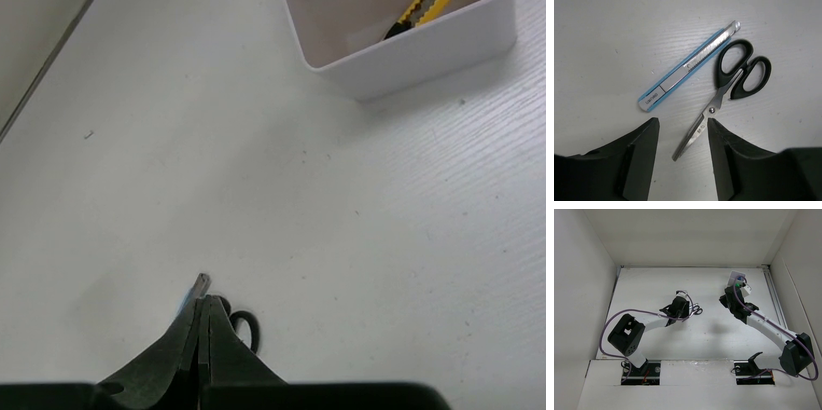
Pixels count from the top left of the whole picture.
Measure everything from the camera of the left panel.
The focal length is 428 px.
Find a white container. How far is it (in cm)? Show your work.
Pixel: (380, 70)
Opposite edges: (297, 45), (512, 45)
Size in pixels = 512 - 297 = 215 px
Physical size ~ 11.5 cm
Depth = focal length * physical size / size in pixels = 428 * 11.5 / 215 = 22.9 cm
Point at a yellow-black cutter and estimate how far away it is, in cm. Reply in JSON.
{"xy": [418, 9], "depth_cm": 23.7}
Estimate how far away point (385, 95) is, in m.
0.270
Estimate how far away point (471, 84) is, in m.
0.241
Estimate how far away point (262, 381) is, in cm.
7.7
